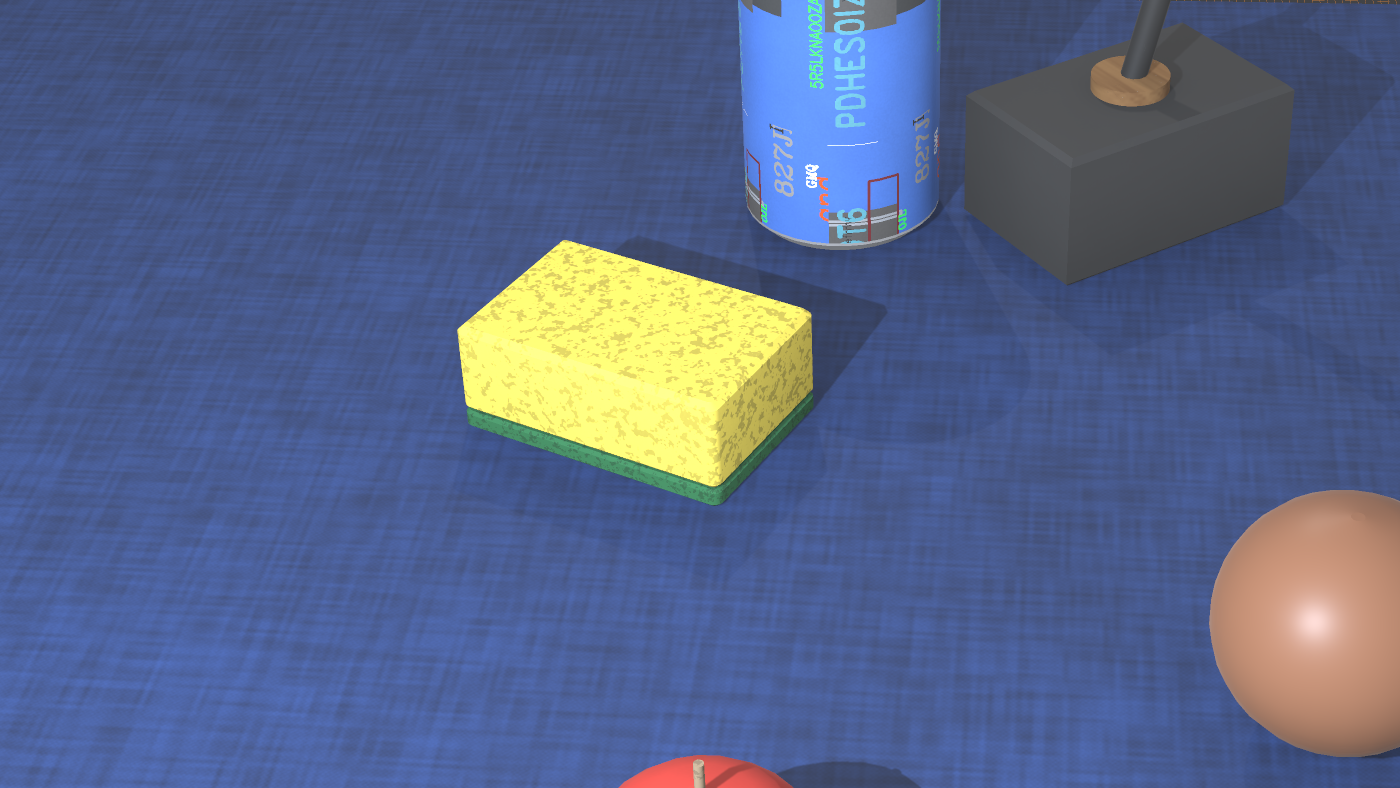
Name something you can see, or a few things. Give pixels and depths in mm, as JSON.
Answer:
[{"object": "ball", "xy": [1315, 622], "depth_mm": 624}]

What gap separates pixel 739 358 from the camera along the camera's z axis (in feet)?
2.486

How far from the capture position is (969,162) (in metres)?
0.874

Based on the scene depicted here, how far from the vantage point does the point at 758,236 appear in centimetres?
88.2

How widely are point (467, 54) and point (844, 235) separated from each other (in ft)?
0.685

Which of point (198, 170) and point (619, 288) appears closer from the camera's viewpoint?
point (619, 288)

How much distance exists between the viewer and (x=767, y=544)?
74.4 cm

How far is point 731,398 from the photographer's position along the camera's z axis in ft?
2.448

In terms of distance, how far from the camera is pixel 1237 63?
868 mm

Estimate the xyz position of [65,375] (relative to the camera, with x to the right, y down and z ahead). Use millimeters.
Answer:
(-202, -6, 832)

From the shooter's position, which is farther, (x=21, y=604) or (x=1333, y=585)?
(x=21, y=604)

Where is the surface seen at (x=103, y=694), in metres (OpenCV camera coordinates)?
(-0.161, 0.081, 0.704)

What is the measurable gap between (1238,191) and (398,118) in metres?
0.307

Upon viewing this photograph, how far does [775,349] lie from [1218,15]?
323mm

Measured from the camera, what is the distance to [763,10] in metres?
0.830

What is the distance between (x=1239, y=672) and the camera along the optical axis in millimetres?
642

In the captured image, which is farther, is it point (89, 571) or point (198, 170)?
point (198, 170)

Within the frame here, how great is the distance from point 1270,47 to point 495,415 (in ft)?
1.181
